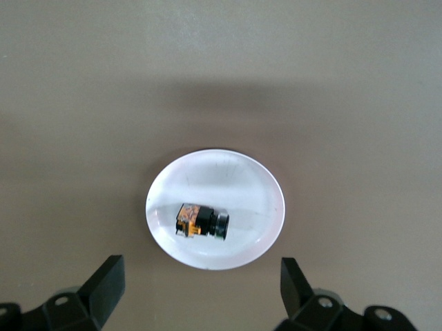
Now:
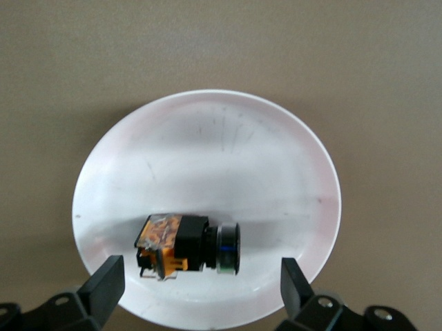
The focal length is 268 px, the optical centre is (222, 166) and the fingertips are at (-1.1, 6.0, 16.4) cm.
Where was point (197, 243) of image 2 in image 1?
[206, 221]
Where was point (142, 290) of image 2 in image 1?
[172, 242]
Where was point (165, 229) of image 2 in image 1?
[191, 212]
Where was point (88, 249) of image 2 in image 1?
[150, 216]
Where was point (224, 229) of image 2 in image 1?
[221, 217]
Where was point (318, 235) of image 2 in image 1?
[272, 227]
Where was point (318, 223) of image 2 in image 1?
[273, 221]
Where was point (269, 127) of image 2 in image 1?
[253, 168]
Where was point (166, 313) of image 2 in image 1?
[184, 256]
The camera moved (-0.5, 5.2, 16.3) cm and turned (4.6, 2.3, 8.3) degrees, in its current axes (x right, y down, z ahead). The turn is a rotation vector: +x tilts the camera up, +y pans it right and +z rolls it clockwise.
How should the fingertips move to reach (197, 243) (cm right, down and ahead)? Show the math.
Match in image 1: (206, 221)
Lens distortion: small
Corrected for the turn = (206, 221) rotated by (-4.6, -2.3, -8.3) degrees = (205, 247)
Disparity in x = 205 - 197 = 8 px, too small to triangulate
Depth by eye ≈ 17.0 cm
Right of the camera = (x - centre x) × depth / focal length = (197 - 222) × 17.0 / 268 = -1.6 cm
Down from the camera = (y - centre y) × depth / focal length = (243 - 166) × 17.0 / 268 = 4.9 cm
Offset = (right, down, depth) - fingertips = (-1.6, 4.9, 17.0) - (-1.1, 6.0, 16.4) = (-0.5, -1.1, 0.6) cm
Between the fingers? maybe
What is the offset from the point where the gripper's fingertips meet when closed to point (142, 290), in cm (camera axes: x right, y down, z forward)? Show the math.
Match in image 1: (172, 242)
Lens distortion: small
Corrected for the turn = (172, 242) rotated by (-4.6, -2.3, -8.3) degrees = (173, 274)
Disparity in x = 173 - 142 = 31 px
Pixels from centre = 173 - 222 = -49 px
Depth = (focal length × move right - pixels from centre × move ahead) / disparity = (268 × (-0.5) - (-49) × 16.3) / 31 = (-134 - (-798.7)) / 31 = 664.7 / 31 = 21.4 cm
Right of the camera ≈ -6.5 cm
Down from the camera ≈ 10.1 cm
Offset = (right, down, depth) - fingertips = (-6.5, 10.1, 21.4) - (-1.1, 6.0, 16.4) = (-5.4, 4.1, 5.0) cm
Between the fingers? no
